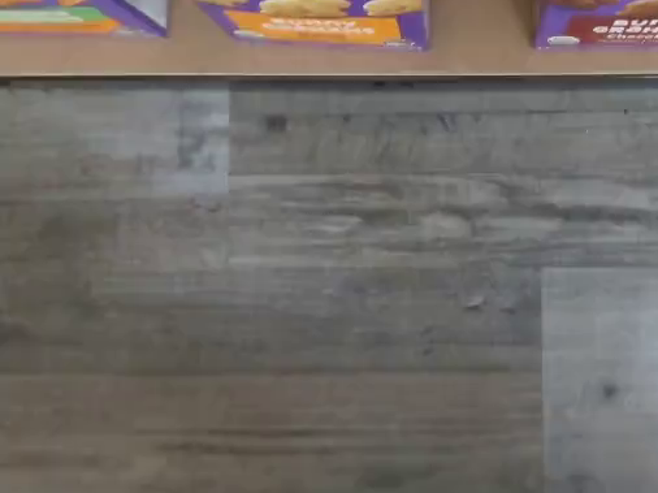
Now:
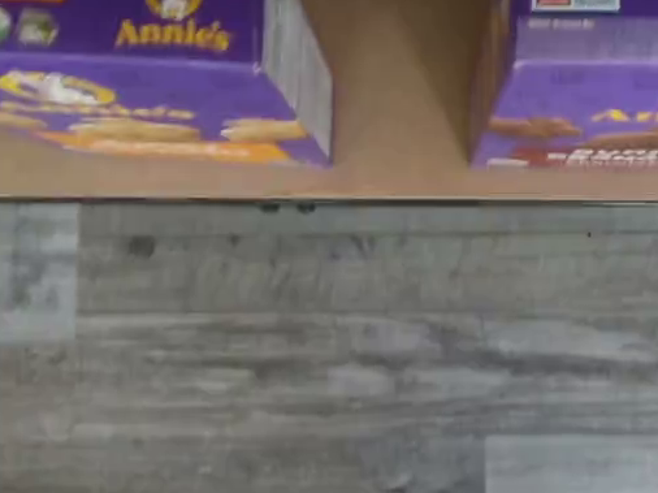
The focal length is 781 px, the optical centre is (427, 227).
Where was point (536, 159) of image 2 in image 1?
[585, 36]
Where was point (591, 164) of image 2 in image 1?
[626, 38]
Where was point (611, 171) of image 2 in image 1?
[642, 45]
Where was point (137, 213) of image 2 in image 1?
[272, 98]
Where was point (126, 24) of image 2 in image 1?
out of view
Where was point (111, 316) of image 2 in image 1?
[255, 176]
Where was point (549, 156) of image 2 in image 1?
[595, 30]
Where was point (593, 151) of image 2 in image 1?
[628, 22]
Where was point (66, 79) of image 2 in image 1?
out of view
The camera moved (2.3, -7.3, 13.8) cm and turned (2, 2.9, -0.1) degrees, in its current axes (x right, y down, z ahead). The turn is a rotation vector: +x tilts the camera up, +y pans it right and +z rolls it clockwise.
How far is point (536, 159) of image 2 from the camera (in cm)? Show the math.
Match in image 1: (585, 36)
Lens distortion: small
With the camera's turn undone = (585, 36) rotated by (-2, -2.9, 0.1) degrees = (543, 66)
Disparity in y = 66 - 159 = -93 px
Pixels from centre = 66 - 227 = -161 px
Depth = (focal length * move down - pixels from centre * move ahead) / disparity = (781 * (-7.3) - (-161) * 13.8) / (-93) = (-5701.3 - (-2221.8)) / (-93) = -3479.5 / (-93) = 37.4 cm
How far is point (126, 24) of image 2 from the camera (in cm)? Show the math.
Match in image 1: out of view, so can't triangulate
Estimated depth ~ 21.9 cm
